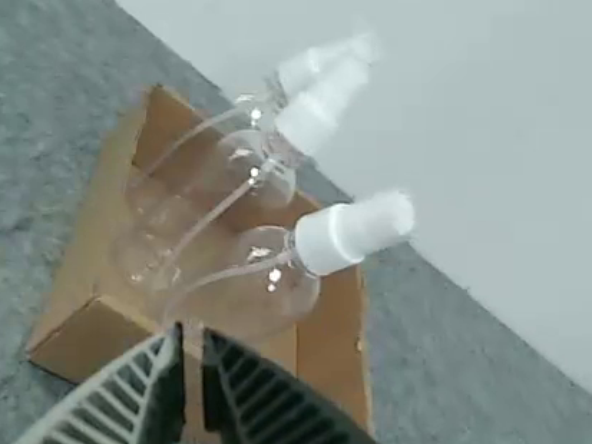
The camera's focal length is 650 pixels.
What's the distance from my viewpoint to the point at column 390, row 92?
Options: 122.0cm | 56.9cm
56.9cm
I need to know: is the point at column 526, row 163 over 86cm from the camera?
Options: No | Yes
No
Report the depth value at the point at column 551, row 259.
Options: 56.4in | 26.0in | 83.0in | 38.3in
26.0in
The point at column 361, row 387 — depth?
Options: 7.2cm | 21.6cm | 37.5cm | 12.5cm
37.5cm
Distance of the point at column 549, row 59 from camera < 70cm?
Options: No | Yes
Yes
